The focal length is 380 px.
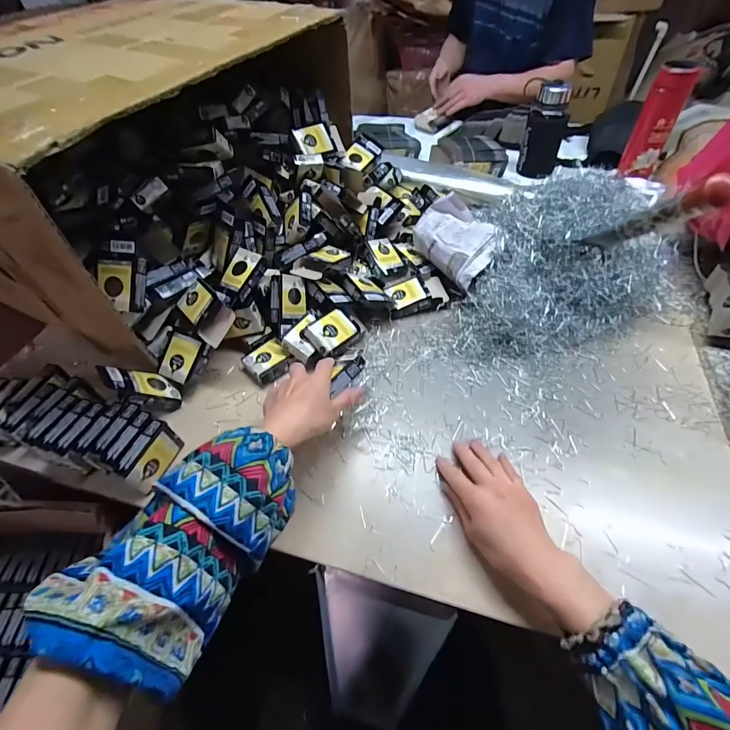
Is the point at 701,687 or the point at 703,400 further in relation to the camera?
the point at 703,400

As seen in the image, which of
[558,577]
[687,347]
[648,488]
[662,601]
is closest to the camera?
[558,577]

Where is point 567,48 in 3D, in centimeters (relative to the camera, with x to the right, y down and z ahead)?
(53.4, -83.7, 100.6)

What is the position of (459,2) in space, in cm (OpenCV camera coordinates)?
(29.4, -113.0, 118.7)

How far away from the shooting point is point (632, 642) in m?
0.28

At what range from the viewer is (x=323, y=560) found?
39.8 cm

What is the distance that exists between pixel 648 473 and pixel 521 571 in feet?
0.74

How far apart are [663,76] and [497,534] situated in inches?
33.22

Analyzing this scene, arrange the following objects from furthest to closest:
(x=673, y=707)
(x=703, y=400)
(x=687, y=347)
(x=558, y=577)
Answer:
(x=687, y=347) > (x=703, y=400) > (x=558, y=577) > (x=673, y=707)

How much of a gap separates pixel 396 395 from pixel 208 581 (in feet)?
1.04

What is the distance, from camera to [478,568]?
390 mm

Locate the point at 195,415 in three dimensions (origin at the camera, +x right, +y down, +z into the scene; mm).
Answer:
(-231, 69, 519)

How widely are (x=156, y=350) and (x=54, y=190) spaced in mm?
217

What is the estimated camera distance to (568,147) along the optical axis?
0.96 meters

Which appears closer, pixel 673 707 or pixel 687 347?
pixel 673 707

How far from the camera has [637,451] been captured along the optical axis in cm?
45.8

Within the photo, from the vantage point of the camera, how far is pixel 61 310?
21.73 inches

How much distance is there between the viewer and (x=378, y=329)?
0.60m

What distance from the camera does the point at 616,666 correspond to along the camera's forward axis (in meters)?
0.28

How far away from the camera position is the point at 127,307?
0.48 metres

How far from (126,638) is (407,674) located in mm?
290

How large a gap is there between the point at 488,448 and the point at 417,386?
12.7cm
